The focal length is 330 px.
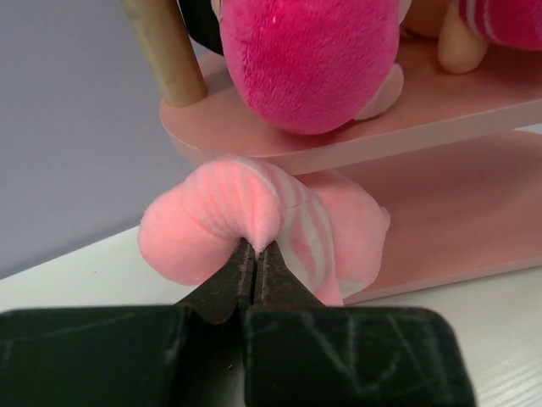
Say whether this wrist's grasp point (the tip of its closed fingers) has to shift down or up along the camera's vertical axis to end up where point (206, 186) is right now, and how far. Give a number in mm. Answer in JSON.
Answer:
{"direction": "up", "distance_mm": 25}

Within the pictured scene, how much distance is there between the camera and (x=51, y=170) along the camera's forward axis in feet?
1.181

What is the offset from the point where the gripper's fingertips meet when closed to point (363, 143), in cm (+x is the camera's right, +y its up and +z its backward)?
(5.2, 4.9, -1.8)

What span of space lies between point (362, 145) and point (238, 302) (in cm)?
11.8

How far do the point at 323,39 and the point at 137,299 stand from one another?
32.5cm

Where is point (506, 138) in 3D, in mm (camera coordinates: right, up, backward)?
(266, 79, -374)

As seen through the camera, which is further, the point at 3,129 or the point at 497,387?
the point at 3,129

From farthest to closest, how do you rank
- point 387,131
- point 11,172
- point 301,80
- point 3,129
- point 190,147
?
point 11,172 → point 3,129 → point 190,147 → point 387,131 → point 301,80

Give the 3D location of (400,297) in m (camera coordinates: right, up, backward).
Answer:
(0.115, -0.081, -0.300)

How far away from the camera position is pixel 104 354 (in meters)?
0.031

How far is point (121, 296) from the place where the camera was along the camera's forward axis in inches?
14.08

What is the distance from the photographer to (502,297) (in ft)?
0.932

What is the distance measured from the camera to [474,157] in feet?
1.196

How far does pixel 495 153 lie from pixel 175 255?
14.67 inches

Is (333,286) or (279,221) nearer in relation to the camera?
(279,221)

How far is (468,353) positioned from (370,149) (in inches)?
7.86

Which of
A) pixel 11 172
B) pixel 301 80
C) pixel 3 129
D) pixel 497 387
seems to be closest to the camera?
pixel 301 80

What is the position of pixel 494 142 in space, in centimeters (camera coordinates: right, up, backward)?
(25.1, 7.4, -37.3)

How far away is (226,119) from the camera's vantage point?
0.202 m

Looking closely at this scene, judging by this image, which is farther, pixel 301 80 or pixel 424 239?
pixel 424 239

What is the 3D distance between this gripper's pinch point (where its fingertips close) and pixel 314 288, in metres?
0.039

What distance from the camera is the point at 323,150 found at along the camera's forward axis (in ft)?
0.552

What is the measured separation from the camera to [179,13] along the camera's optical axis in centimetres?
19.6

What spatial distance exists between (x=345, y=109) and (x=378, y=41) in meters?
0.029

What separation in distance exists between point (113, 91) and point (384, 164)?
0.987 ft

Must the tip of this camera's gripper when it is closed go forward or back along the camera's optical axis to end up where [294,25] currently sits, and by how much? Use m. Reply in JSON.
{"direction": "back", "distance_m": 0.036}

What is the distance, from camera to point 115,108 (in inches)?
13.57
